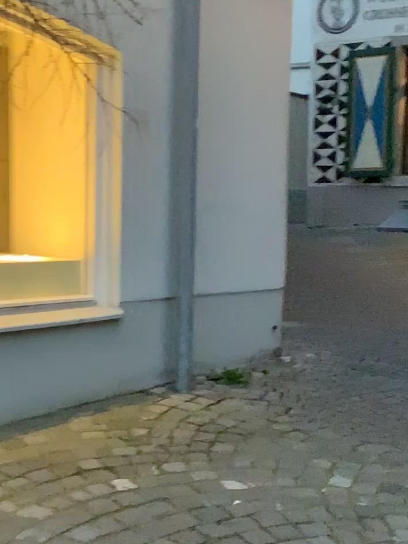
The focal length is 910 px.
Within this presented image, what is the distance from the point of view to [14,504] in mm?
2906

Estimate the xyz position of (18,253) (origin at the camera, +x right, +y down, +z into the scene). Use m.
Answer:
(-0.89, -0.08, 4.38)

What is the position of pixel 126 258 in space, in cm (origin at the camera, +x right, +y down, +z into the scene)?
(-36, -6, 425)

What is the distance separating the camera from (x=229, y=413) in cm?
398

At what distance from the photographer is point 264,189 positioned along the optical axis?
16.4 ft

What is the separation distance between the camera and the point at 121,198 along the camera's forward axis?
4.21m

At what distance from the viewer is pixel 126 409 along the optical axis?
13.0 ft

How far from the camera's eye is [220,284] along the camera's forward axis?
4727 mm

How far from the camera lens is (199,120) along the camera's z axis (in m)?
4.49

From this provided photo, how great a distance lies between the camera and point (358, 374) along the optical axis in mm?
4715

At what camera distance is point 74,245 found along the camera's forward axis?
172 inches
